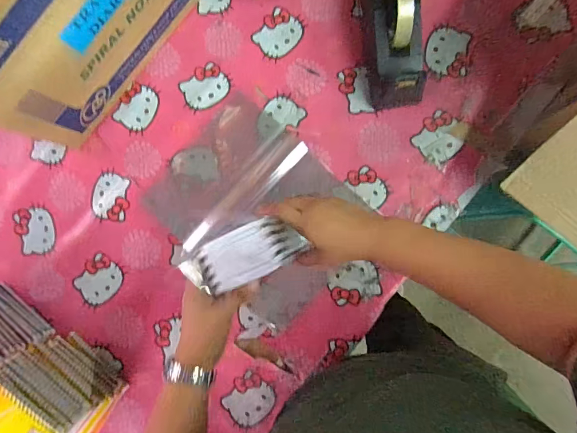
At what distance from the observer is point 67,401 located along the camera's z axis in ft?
1.724

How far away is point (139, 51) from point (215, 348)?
0.475m

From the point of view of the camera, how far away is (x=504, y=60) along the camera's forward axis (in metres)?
0.583

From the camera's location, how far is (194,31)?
63.7 centimetres

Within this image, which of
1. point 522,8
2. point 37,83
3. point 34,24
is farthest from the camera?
point 522,8

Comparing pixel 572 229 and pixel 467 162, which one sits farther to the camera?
pixel 467 162

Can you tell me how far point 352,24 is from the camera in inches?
24.07

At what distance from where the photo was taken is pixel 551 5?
1.885 ft

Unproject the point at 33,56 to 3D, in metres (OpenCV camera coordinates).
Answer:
(-0.311, -0.195, 0.449)

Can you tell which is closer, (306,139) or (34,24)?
(34,24)

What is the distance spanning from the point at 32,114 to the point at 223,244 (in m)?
0.332

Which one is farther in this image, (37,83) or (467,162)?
(467,162)

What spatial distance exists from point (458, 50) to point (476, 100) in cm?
8.7

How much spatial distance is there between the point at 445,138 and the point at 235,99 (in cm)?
35.0

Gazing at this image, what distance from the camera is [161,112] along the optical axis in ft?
2.108

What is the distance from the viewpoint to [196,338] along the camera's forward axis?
1.426 feet

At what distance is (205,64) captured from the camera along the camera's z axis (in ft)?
2.084

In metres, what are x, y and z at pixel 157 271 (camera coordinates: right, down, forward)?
(-0.221, 0.092, 0.636)

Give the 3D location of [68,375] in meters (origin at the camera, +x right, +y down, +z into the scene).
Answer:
(-0.329, 0.237, 0.574)

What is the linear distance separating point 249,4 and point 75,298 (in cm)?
58.3

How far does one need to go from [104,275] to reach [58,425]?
229 mm

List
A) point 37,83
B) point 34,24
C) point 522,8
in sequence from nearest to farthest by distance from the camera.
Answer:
point 34,24, point 37,83, point 522,8

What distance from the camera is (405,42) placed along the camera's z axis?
0.510 metres
